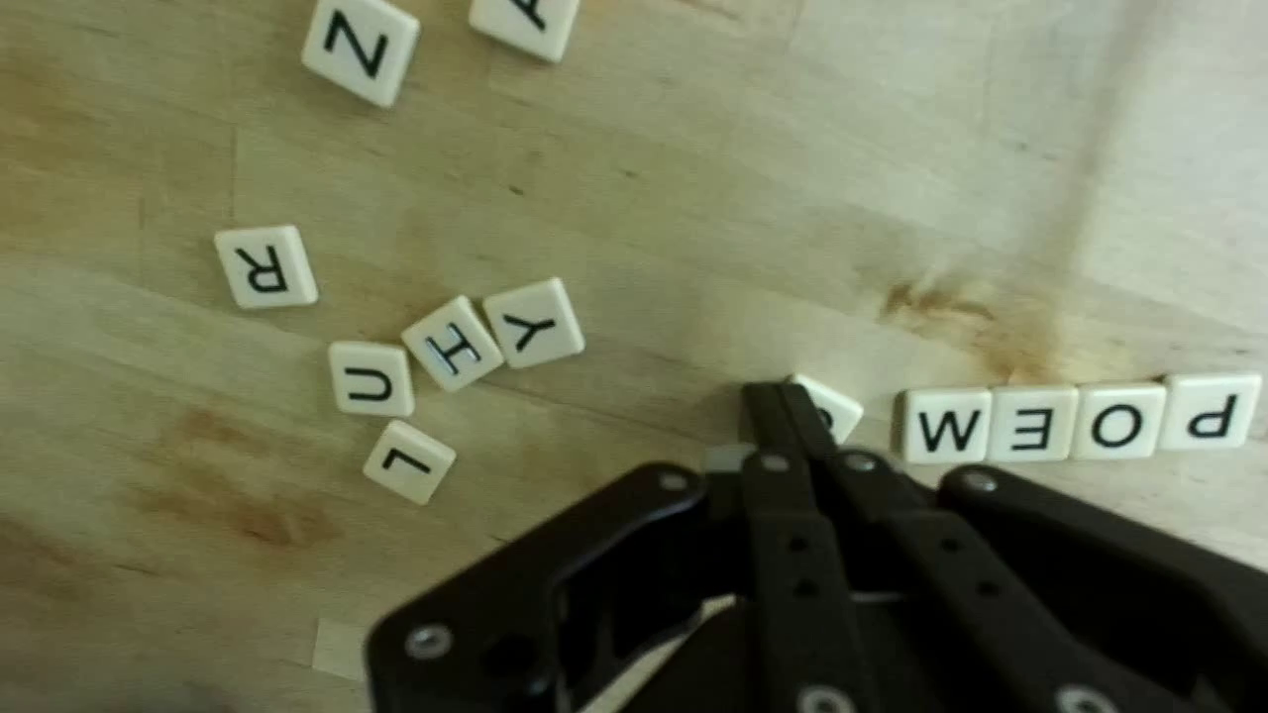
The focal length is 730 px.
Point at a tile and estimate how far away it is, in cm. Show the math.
Pixel: (530, 313)
Endpoints: (495, 336), (574, 313)
Span in the image = √((574 - 495)² + (336 - 313)²) = 82 px
True span ≈ 1.9 cm
Depth = focal length · true span / span in the image = 730 · 1.9 / 82 = 16.9 cm
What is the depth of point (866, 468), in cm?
12.5
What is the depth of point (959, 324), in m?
0.163
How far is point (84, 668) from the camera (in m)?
0.241
